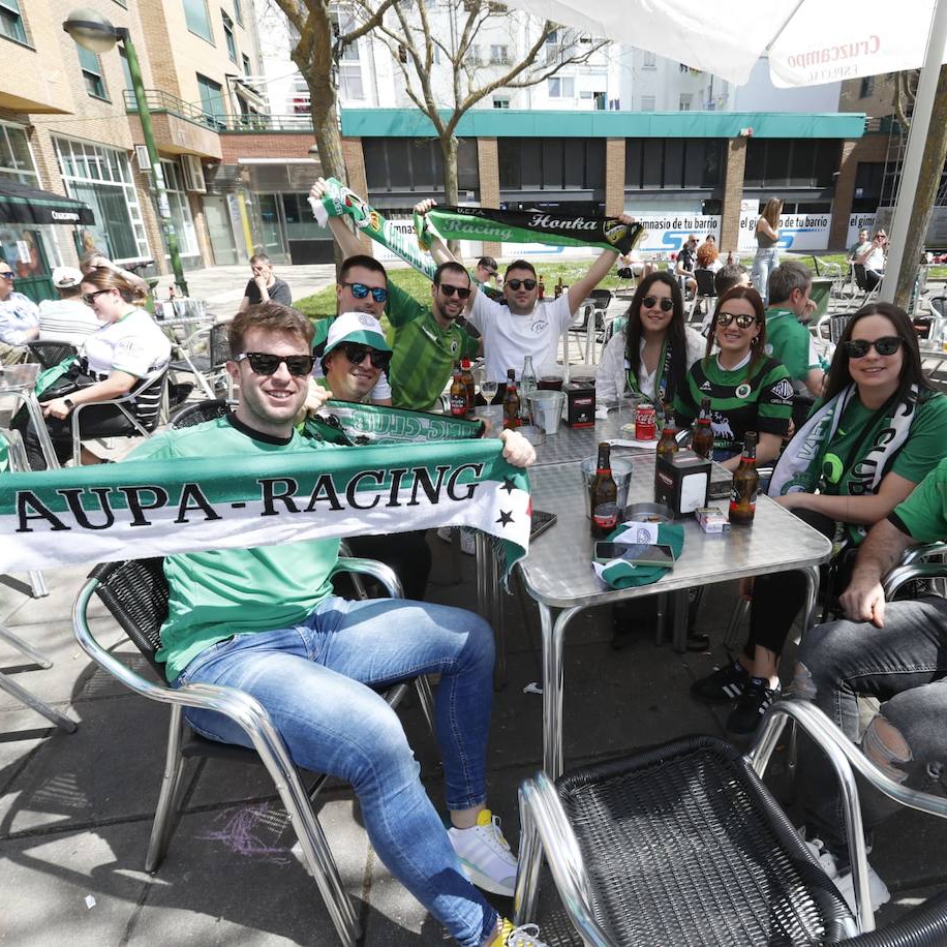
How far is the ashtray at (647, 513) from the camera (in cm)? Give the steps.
Edge pixels: (622, 513), (671, 513)
Real size ≈ 17.0 cm
Size in pixels = 671 - 622 = 49 px
Focal length ≈ 640 px
Depth = focal length × real size / size in pixels = 640 × 17.0 / 49 = 222.0 cm
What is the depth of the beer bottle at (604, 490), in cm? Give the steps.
Edge pixels: (601, 442), (606, 537)
Real size ≈ 34.2 cm
Size in pixels = √((606 - 601)² + (537 - 442)²) = 95 px
Depth = focal length × real size / size in pixels = 640 × 34.2 / 95 = 230.4 cm
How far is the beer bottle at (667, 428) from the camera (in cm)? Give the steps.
Edge pixels: (664, 404), (663, 457)
Real size ≈ 21.5 cm
Size in pixels = √((664 - 663)² + (457 - 404)²) = 53 px
Depth = focal length × real size / size in pixels = 640 × 21.5 / 53 = 259.6 cm
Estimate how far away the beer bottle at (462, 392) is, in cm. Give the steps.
Edge pixels: (459, 367), (458, 417)
Real size ≈ 26.8 cm
Size in pixels = √((459 - 458)² + (417 - 367)²) = 50 px
Depth = focal length × real size / size in pixels = 640 × 26.8 / 50 = 343.0 cm
